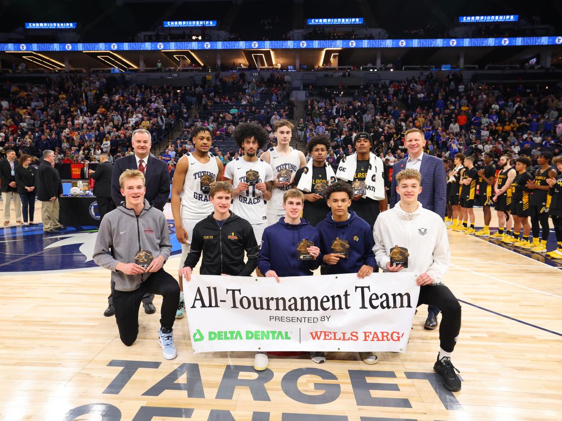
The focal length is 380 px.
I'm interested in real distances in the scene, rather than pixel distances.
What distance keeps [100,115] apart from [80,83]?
6859 millimetres

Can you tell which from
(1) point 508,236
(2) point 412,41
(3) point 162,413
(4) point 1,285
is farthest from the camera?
(2) point 412,41

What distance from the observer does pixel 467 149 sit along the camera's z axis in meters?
18.1

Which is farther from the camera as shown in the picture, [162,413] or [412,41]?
[412,41]

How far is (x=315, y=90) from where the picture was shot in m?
24.8

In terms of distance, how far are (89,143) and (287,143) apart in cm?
1661

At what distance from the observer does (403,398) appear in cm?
267

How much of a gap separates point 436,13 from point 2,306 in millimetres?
36992

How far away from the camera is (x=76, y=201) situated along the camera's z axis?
8897 millimetres

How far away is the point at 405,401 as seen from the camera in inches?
104

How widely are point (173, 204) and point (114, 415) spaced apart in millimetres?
2091

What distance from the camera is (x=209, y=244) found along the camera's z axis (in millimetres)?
3473

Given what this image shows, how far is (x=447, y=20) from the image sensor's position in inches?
1233

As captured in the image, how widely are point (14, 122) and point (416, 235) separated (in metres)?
25.4

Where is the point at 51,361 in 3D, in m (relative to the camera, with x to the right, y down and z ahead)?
(-1.91, 1.26, 3.12)

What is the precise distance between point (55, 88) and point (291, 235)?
2872 centimetres

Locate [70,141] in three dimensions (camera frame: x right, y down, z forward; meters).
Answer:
(-10.61, -3.50, 18.96)

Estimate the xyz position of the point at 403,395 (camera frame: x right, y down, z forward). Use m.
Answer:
(0.87, 1.33, 2.70)

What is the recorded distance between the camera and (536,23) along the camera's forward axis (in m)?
28.6

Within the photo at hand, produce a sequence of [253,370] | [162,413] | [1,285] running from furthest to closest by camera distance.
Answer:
1. [1,285]
2. [253,370]
3. [162,413]

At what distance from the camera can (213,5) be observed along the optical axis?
3453cm

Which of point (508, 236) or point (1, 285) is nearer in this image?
point (1, 285)

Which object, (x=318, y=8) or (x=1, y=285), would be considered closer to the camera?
(x=1, y=285)
